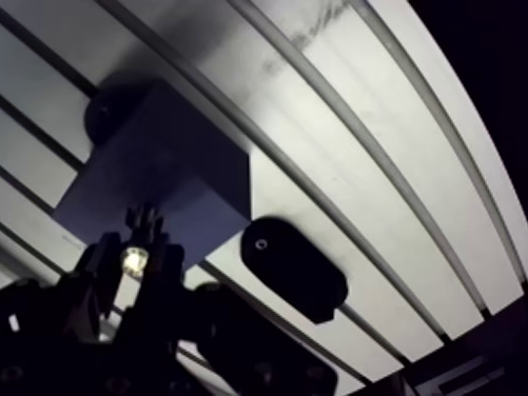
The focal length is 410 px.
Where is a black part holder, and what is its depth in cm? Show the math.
Position in the image: (293, 269)
Endpoints: (273, 291), (315, 245)
Size in pixels = sqrt((315 - 273)^2 + (291 - 245)^2) = 62 px
Actual size ≈ 4.6 cm
Depth = focal length * actual size / size in pixels = 410 * 4.6 / 62 = 30.4 cm
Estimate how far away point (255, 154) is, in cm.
24.9
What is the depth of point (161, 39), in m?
0.218
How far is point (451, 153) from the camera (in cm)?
23.4
